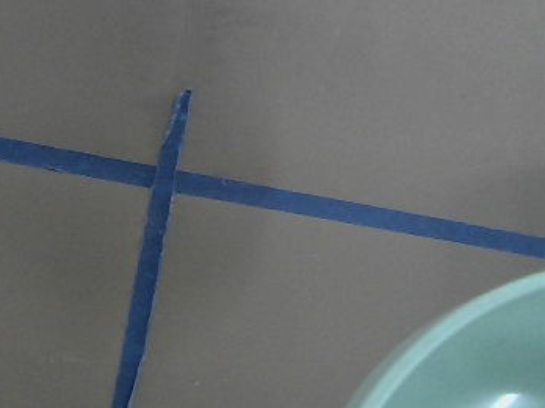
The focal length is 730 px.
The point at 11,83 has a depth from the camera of 30 centimeters.
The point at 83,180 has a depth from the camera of 31 centimeters.
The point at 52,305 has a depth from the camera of 30 centimeters.
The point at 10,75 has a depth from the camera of 30 centimeters.
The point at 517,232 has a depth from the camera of 36 centimeters.
